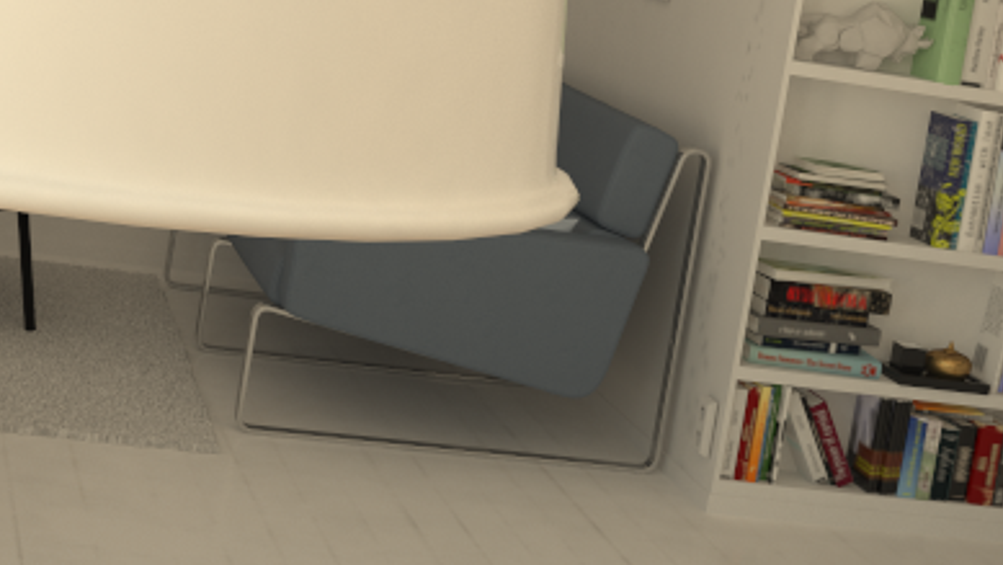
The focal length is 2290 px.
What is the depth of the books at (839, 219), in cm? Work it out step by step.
Edge pixels: (767, 210), (891, 229)
Real span ~ 27.5 cm
Span in pixels = sqrt((891 - 767)**2 + (229 - 210)**2) = 125 px
Distance = focal length * real span / span in pixels = 2290 * 27.5 / 125 = 503.8 cm
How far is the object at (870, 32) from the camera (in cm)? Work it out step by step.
Edge pixels: (802, 25), (930, 45)
Real span ~ 28.0 cm
Span in pixels = sqrt((930 - 802)**2 + (45 - 25)**2) = 130 px
Distance = focal length * real span / span in pixels = 2290 * 28.0 / 130 = 493.2 cm
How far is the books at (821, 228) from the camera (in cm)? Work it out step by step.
Edge pixels: (766, 222), (891, 231)
Real span ~ 27.3 cm
Span in pixels = sqrt((891 - 766)**2 + (231 - 222)**2) = 125 px
Distance = focal length * real span / span in pixels = 2290 * 27.3 / 125 = 500.1 cm
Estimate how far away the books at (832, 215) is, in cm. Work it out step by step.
Edge pixels: (768, 211), (896, 225)
Real span ~ 28.2 cm
Span in pixels = sqrt((896 - 768)**2 + (225 - 211)**2) = 129 px
Distance = focal length * real span / span in pixels = 2290 * 28.2 / 129 = 500.6 cm
